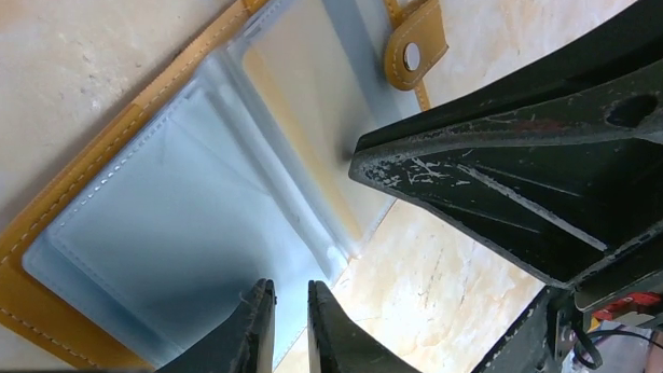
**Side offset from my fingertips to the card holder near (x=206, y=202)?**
left 23 mm

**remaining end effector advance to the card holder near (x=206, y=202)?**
9 mm

